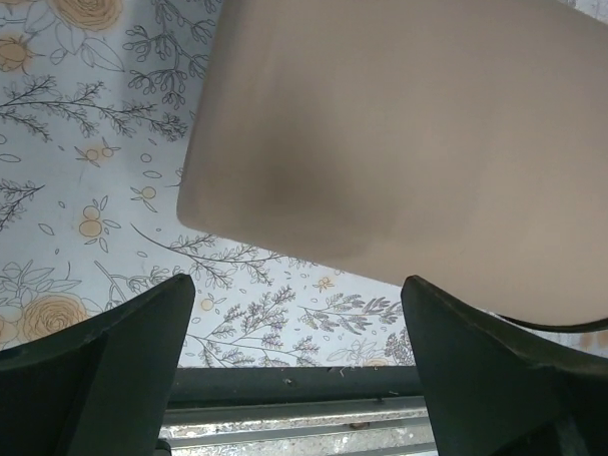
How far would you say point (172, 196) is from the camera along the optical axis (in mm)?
266

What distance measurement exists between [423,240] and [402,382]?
0.878 feet

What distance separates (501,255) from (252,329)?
0.635ft

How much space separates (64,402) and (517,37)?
0.579ft

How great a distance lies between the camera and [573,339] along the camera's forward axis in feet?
1.547

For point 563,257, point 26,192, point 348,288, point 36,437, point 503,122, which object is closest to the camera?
point 36,437

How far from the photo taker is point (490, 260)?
0.578 ft

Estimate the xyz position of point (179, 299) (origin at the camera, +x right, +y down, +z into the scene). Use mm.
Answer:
(-42, 24, 131)

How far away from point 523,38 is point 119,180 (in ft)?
0.760

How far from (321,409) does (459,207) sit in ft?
0.836

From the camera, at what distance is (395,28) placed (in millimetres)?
131

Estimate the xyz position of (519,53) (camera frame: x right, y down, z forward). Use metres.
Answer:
(0.081, -0.066, 0.145)

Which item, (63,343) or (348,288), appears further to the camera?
(348,288)

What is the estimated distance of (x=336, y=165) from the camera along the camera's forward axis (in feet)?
0.471

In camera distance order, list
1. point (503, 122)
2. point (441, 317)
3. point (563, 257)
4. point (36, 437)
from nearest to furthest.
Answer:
point (36, 437) < point (441, 317) < point (503, 122) < point (563, 257)

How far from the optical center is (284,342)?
31.5 cm

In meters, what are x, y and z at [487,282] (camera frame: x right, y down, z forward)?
(0.089, 0.026, 0.186)

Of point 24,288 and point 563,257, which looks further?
point 24,288

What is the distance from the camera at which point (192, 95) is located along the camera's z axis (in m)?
0.262

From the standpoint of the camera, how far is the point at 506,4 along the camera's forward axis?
0.142m

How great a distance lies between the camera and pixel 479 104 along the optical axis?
14.6cm

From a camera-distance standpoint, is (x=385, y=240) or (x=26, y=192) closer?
(x=385, y=240)

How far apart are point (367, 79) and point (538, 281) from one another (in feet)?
0.428
